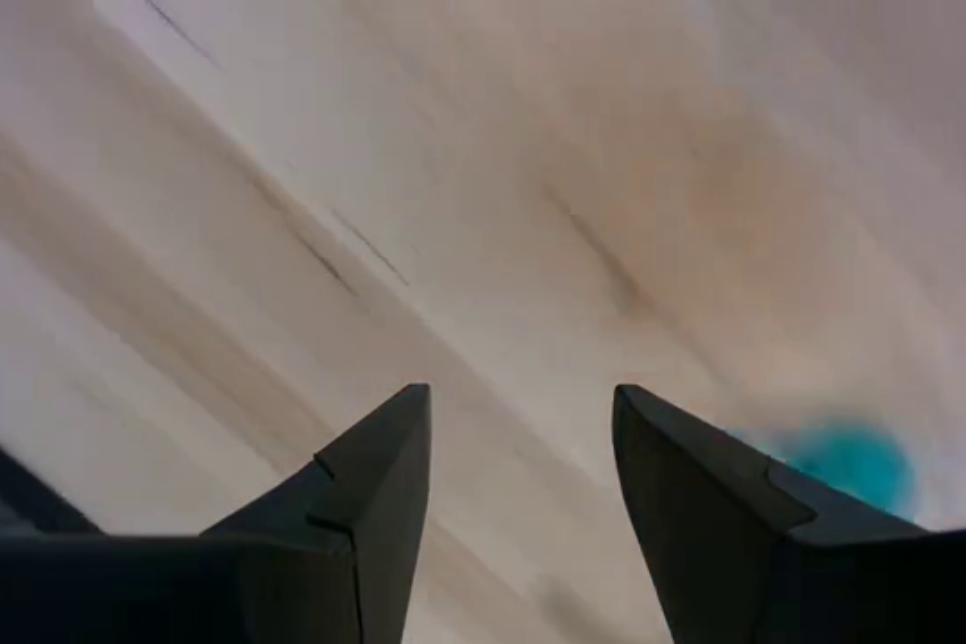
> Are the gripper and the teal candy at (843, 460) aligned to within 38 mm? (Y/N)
N
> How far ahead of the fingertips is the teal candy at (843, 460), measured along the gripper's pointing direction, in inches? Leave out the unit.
1.0
